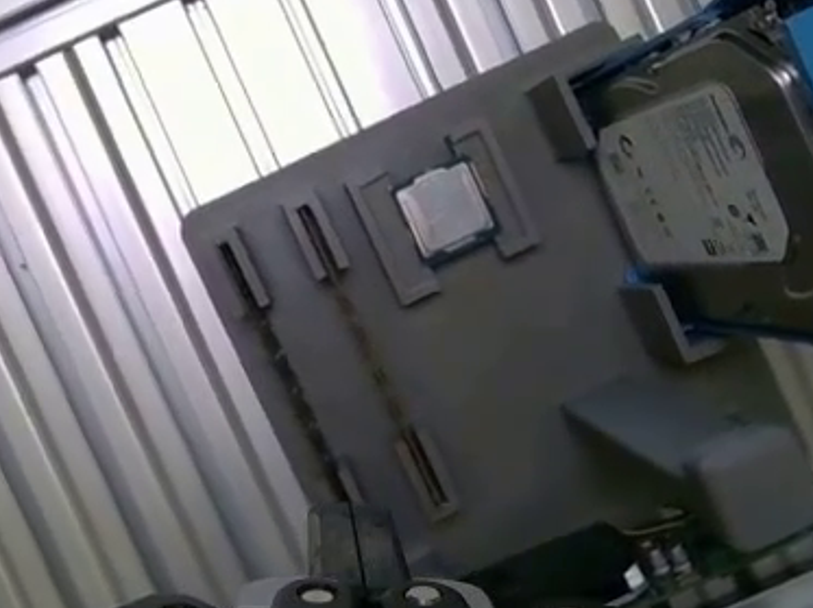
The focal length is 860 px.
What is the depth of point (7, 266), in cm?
38.0
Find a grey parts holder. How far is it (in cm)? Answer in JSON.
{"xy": [415, 375], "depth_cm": 37.0}
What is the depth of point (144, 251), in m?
0.378
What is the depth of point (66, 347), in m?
0.379
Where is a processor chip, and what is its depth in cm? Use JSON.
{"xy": [445, 208], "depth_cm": 35.7}
